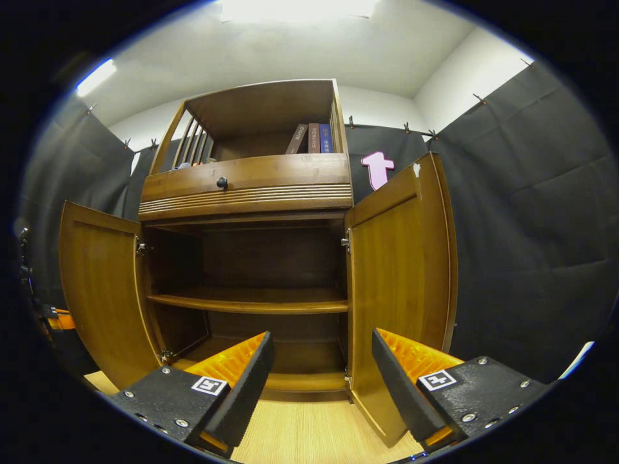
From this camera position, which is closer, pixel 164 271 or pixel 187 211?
pixel 187 211

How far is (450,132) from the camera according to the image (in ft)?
3.270

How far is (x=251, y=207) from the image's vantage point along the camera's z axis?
1.475 ft

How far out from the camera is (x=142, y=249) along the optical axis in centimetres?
45.0

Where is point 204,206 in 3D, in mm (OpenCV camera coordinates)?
(-253, -71, 451)

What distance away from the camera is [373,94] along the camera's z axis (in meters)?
2.067

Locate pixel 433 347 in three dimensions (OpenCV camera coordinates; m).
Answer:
(0.119, 0.126, 0.143)

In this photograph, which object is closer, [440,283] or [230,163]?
[440,283]

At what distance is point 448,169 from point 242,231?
1.284 m

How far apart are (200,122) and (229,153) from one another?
0.815ft

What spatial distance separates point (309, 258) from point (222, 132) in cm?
83.7

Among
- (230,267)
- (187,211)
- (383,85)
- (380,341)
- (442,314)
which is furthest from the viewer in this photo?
(383,85)

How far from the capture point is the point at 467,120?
806 millimetres

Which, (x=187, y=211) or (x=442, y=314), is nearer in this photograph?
(x=442, y=314)

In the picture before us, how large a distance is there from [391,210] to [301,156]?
0.317m

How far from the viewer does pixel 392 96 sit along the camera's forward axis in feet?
6.787

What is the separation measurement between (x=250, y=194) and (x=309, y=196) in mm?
136

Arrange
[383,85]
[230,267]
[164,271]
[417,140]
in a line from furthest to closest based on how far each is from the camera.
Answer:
[383,85] > [417,140] > [230,267] > [164,271]

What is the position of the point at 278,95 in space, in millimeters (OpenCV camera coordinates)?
(-132, -620, 653)

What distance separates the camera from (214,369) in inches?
3.18

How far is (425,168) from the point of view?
16.8cm

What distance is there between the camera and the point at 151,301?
18.29 inches

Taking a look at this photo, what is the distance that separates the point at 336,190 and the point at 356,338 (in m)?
0.388
